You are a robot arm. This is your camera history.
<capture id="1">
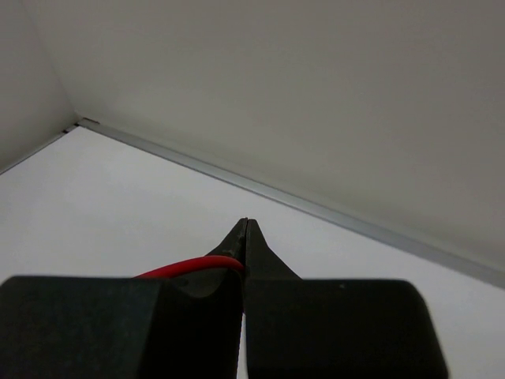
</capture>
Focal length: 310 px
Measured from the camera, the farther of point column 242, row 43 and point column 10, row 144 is point column 10, row 144.
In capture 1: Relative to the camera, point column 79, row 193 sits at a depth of 506mm.
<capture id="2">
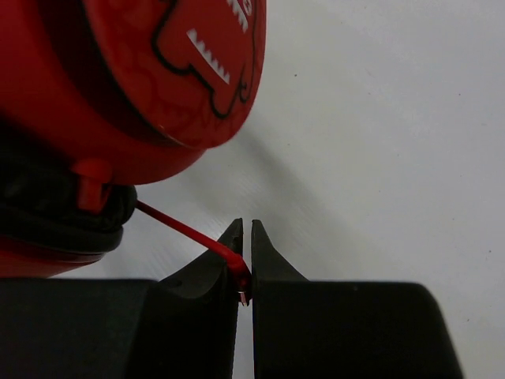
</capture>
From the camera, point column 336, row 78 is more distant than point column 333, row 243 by 64mm.
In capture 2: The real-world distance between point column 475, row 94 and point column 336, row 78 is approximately 143mm.
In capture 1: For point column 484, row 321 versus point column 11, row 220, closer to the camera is point column 484, row 321.
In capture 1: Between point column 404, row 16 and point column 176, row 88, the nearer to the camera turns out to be point column 404, row 16.
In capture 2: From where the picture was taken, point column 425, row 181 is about 282mm away.
